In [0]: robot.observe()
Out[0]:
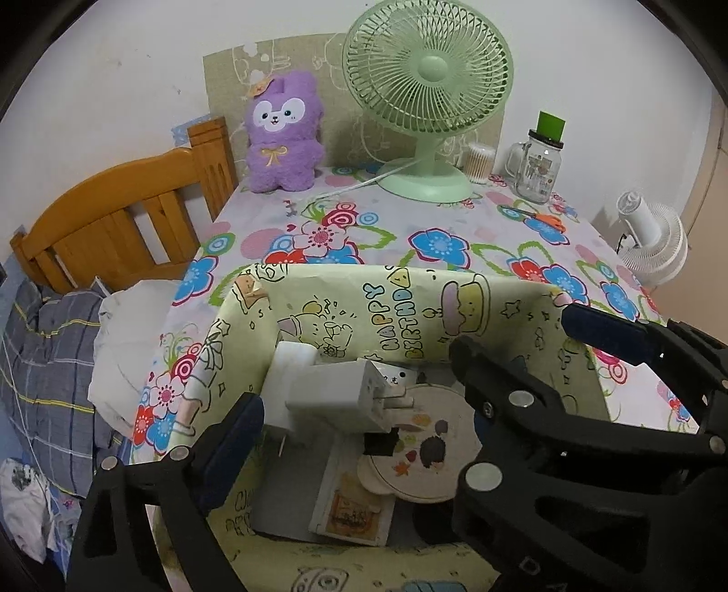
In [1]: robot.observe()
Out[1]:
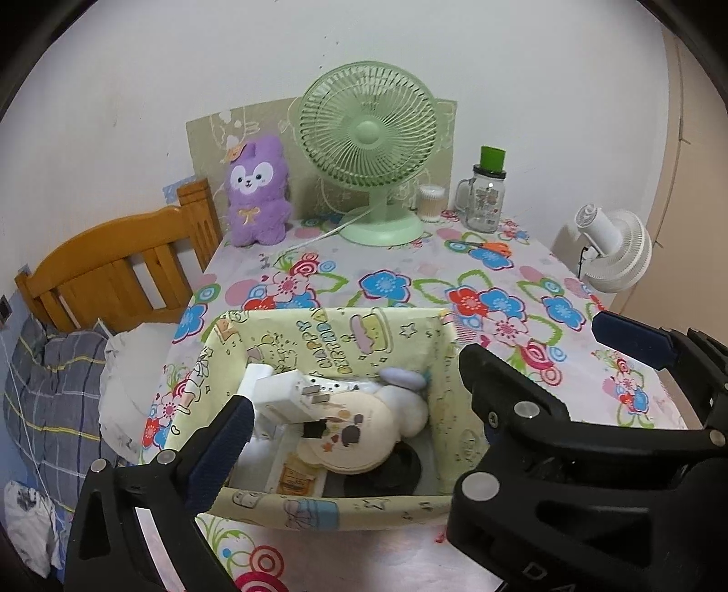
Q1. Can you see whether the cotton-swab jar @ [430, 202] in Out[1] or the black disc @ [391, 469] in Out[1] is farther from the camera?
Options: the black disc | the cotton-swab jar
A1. the cotton-swab jar

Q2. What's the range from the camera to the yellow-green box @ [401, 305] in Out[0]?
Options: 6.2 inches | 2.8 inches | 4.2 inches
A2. 6.2 inches

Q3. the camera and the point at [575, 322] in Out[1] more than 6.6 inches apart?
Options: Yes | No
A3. Yes

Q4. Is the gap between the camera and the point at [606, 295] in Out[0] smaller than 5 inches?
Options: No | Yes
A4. No

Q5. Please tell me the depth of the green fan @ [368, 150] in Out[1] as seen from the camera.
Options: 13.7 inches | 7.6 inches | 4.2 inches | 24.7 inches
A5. 13.7 inches

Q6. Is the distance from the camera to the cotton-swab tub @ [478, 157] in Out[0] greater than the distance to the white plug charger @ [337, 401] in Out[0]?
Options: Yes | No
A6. Yes

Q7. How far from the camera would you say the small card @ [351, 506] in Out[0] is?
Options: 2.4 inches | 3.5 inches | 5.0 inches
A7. 5.0 inches

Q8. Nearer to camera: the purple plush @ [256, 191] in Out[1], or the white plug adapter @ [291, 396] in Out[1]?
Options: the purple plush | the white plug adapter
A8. the white plug adapter

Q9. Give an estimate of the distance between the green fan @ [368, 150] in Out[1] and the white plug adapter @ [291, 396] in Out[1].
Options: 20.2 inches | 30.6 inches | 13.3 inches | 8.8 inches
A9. 13.3 inches

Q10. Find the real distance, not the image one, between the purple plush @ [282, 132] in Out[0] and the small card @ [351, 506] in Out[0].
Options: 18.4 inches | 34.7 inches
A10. 18.4 inches

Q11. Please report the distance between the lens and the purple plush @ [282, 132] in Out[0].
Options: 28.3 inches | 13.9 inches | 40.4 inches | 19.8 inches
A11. 13.9 inches

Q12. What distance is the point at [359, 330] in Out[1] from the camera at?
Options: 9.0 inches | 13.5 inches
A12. 9.0 inches

